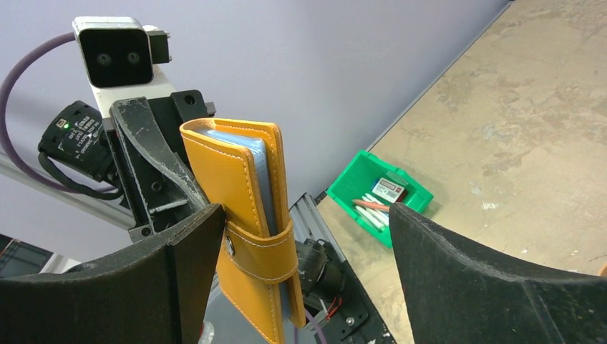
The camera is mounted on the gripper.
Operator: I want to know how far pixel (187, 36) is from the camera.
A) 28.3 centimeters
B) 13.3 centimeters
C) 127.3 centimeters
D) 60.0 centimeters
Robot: D)
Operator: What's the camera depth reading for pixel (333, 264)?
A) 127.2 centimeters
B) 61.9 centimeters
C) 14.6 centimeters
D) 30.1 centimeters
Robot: B)
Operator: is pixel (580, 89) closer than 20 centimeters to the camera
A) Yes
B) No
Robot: B)
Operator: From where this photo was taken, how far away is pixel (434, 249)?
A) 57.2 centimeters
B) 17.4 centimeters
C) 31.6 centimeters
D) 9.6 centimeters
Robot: D)
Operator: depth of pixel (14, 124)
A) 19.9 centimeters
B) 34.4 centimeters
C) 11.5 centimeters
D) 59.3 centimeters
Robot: D)
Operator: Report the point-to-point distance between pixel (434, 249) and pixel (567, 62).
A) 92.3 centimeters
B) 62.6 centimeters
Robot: B)
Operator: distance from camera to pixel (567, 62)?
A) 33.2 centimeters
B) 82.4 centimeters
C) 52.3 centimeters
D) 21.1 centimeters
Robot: C)
